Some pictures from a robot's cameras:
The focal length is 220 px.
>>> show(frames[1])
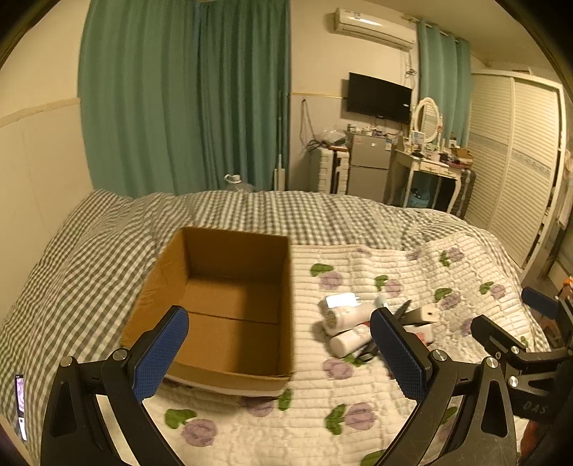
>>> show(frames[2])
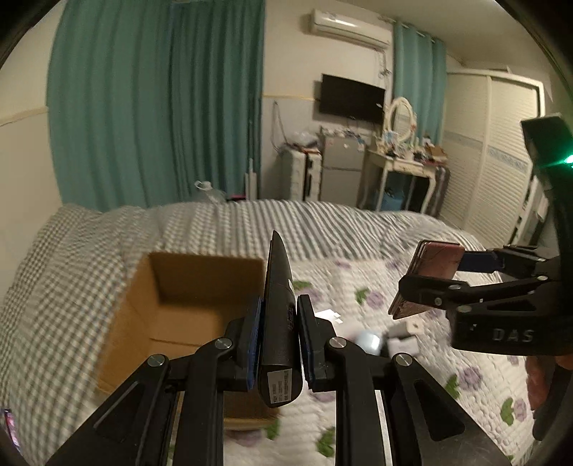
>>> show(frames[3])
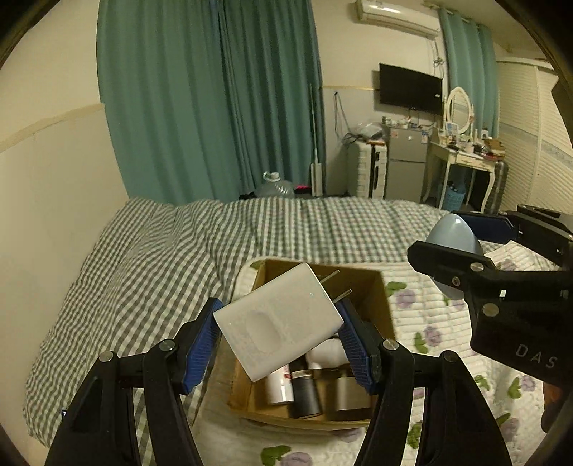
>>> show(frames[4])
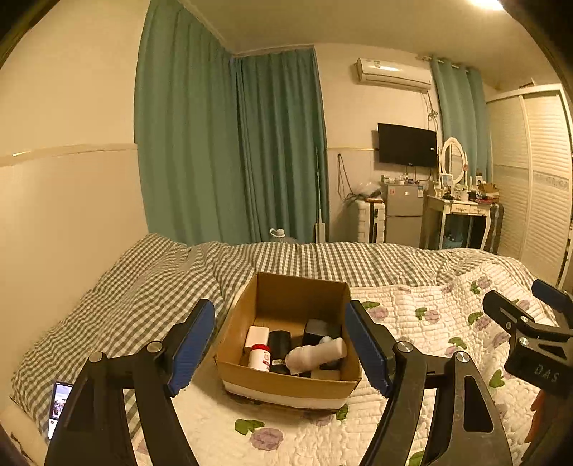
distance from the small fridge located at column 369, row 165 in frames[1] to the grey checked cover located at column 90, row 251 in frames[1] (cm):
202.5
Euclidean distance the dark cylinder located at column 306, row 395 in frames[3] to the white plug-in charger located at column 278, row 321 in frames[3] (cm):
23.8
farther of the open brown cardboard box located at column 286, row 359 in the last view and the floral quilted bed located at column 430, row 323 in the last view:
floral quilted bed
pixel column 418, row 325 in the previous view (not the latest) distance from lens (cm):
32.8
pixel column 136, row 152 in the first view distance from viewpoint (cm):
102.6
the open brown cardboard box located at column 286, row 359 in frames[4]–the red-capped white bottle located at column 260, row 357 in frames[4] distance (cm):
4.3
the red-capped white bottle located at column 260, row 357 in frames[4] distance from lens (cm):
32.4
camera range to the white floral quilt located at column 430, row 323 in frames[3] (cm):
32.6
